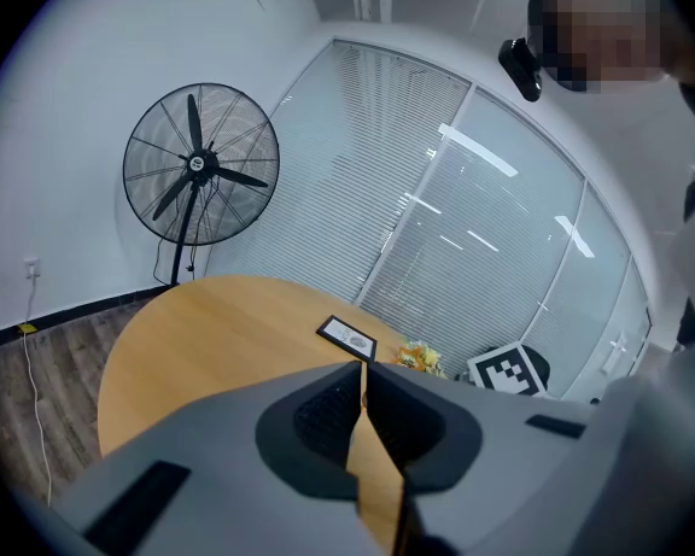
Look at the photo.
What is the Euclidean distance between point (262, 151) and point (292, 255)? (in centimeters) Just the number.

58.0

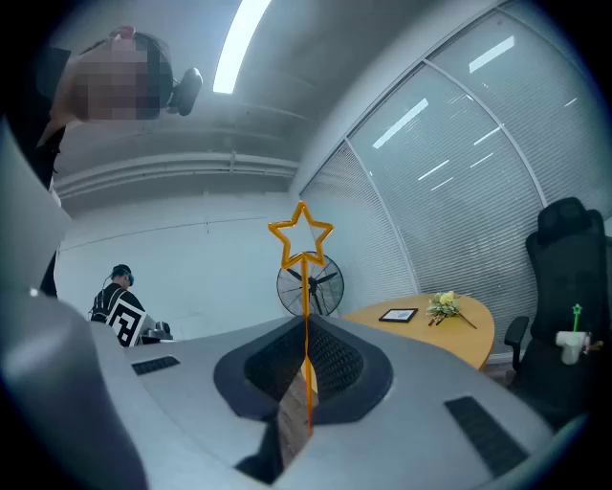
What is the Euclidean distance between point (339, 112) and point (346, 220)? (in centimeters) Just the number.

128.0

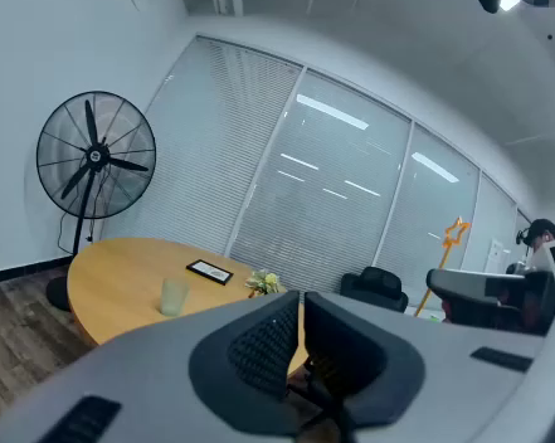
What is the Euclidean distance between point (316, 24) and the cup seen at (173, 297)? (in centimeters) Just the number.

234.2

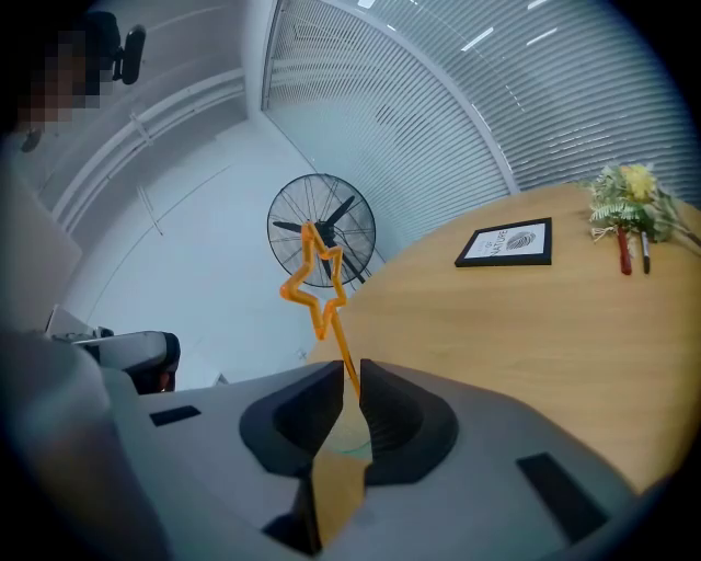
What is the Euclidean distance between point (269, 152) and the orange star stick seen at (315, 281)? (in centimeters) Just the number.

133.6

